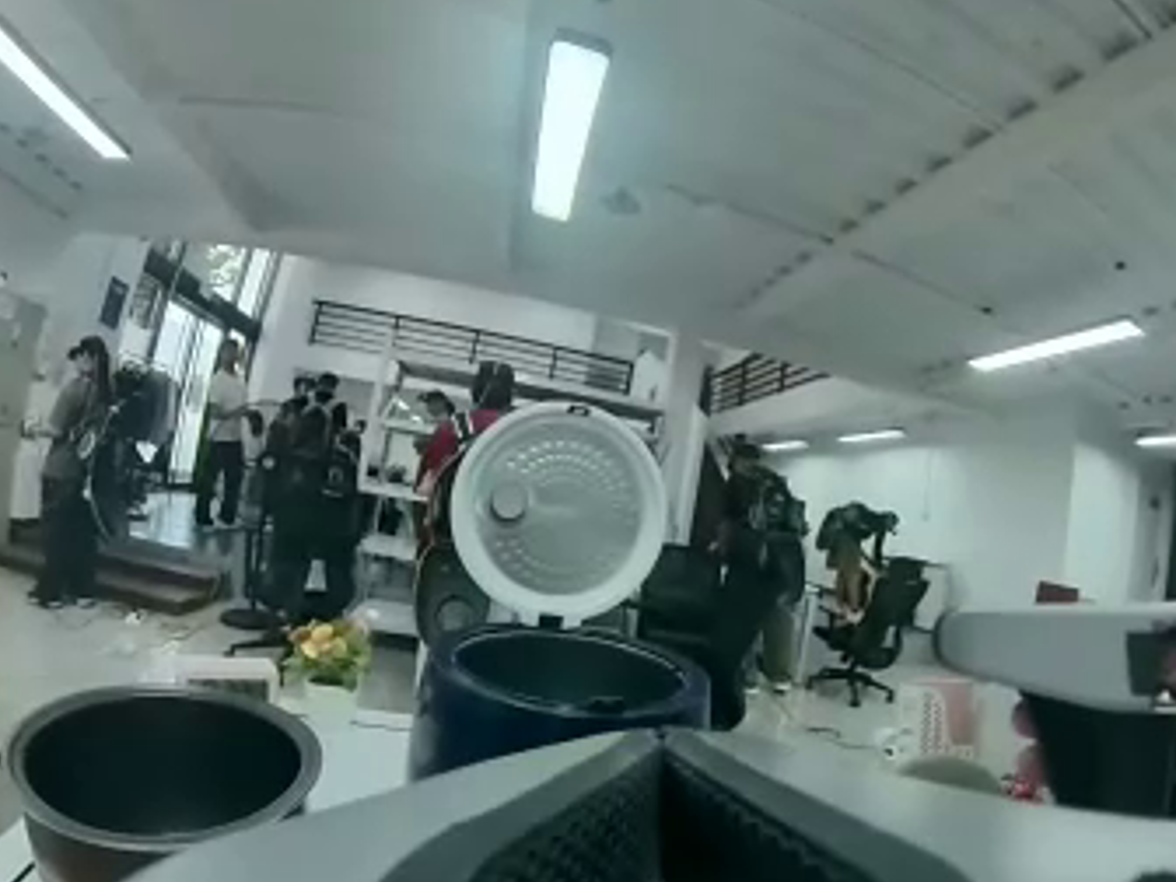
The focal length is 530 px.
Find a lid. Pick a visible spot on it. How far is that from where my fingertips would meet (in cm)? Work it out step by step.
Where the fingertips would meet: pixel (692, 725), depth ≈ 11.0 cm
Lid: pixel (561, 491), depth ≈ 65.6 cm
Ahead = object depth - fingertip depth = 65.6 - 11.0 = 54.6 cm
Right of the fingertips ≈ -12.7 cm
Down from the fingertips ≈ -4.2 cm
Total distance = √(ahead² + right² + down²) = √(54.6² + (-12.7)² + (-4.2)²) = 56.2 cm
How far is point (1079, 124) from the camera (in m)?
1.44
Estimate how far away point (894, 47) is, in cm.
150.7
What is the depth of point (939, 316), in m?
3.61
